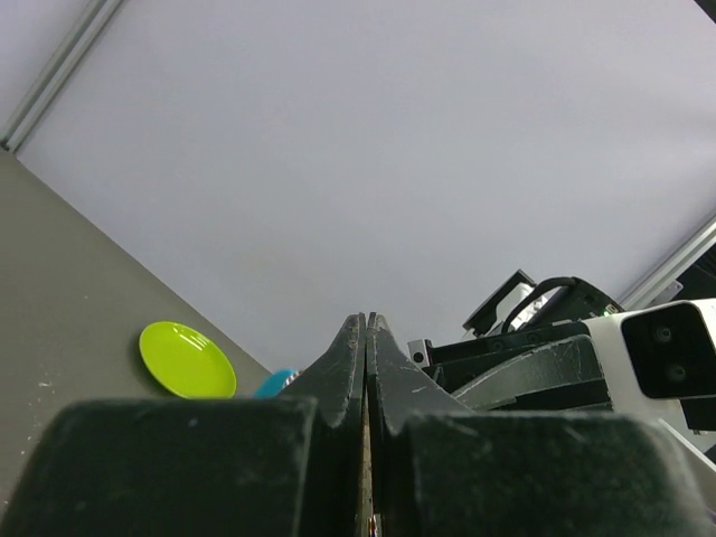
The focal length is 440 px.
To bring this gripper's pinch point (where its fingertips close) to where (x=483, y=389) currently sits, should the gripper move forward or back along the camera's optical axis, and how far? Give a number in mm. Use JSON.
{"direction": "forward", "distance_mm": 45}

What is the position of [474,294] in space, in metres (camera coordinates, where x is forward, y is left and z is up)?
(0.821, -0.209, -0.048)

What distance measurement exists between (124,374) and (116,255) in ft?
0.866

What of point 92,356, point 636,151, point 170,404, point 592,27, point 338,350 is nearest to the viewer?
point 170,404

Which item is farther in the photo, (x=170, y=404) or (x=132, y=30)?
(x=132, y=30)

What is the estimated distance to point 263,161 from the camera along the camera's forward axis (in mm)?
768

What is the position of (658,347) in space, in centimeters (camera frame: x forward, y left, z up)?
(20.6, -14.1, -3.7)

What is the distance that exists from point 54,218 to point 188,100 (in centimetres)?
28.9

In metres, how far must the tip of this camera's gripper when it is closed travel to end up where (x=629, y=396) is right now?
0.149

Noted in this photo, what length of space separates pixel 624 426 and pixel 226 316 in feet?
2.763

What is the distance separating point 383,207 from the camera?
2.568ft

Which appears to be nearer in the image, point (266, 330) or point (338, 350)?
point (338, 350)

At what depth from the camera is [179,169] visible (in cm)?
77.5

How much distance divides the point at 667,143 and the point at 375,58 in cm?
53.4

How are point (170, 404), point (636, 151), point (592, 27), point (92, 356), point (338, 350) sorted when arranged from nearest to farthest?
point (170, 404) → point (338, 350) → point (92, 356) → point (592, 27) → point (636, 151)

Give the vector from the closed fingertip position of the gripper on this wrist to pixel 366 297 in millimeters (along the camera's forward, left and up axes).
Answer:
(669, -4, -33)

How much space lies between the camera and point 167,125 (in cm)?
76.1

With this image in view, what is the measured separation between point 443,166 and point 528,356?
60.6cm

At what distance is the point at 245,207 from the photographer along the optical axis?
30.91 inches

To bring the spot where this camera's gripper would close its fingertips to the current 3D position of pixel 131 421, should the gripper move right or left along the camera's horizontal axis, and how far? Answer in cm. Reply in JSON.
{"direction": "left", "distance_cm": 1.9}

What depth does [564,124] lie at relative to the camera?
75.3cm

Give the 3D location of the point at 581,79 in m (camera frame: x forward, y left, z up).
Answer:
(0.736, -0.370, 0.322)

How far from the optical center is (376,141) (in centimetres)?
75.9

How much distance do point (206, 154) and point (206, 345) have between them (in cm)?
33.6

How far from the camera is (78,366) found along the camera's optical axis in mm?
484

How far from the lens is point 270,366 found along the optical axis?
846 millimetres

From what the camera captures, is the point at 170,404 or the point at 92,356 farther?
the point at 92,356
